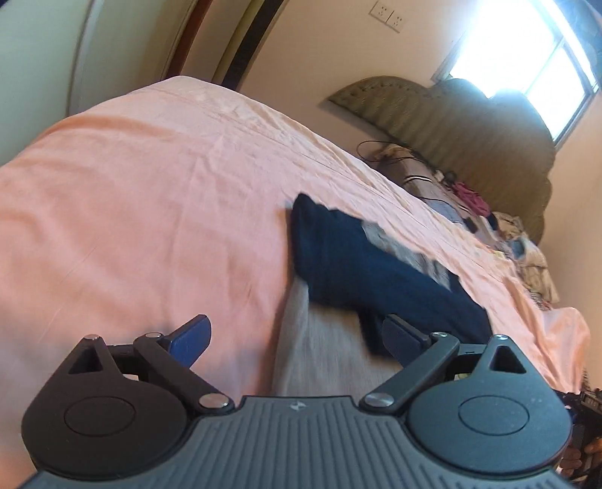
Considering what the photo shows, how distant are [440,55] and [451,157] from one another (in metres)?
0.57

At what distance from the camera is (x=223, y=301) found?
0.21 meters

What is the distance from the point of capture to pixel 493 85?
1.07m

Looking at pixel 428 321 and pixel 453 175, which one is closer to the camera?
pixel 428 321

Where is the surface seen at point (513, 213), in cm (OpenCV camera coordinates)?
(153.3, -26.4, 155.6)

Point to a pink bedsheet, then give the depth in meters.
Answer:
[150, 180], 0.246 meters

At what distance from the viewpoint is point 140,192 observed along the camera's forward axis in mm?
230

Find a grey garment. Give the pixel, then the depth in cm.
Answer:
(324, 353), 22.0 cm

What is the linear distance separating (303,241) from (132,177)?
18.9cm

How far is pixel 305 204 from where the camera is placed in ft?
1.11

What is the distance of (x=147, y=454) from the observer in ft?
0.13

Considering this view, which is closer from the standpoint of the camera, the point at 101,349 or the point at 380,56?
the point at 101,349

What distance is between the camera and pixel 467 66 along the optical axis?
1.02m

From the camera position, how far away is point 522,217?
1.57m

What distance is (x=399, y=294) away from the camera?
1.040ft

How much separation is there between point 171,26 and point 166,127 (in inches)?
38.17

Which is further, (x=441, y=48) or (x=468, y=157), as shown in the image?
(x=468, y=157)

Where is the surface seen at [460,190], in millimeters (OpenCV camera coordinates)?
(913, -333, 1368)

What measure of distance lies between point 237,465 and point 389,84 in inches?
55.87
